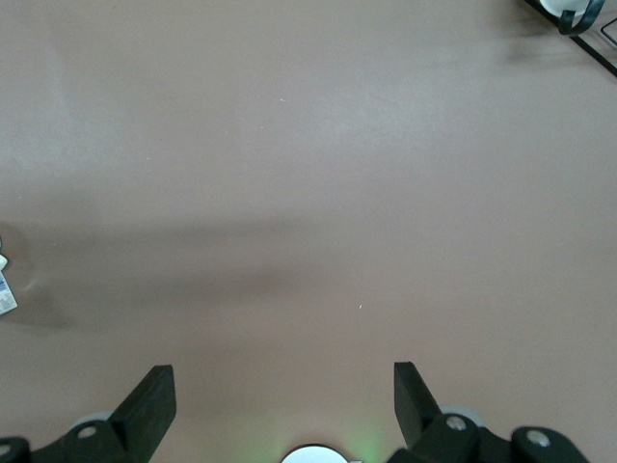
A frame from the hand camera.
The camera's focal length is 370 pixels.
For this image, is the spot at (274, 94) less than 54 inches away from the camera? yes
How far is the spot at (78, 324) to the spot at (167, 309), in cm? Estimated: 16.9 centimeters.
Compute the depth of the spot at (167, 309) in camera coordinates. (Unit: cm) About 66.3 centimeters from the camera.
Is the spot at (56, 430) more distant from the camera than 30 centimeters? yes
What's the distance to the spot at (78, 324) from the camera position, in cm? Its depth is about 67.2 centimeters.
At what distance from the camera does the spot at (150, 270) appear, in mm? 649 millimeters from the camera.
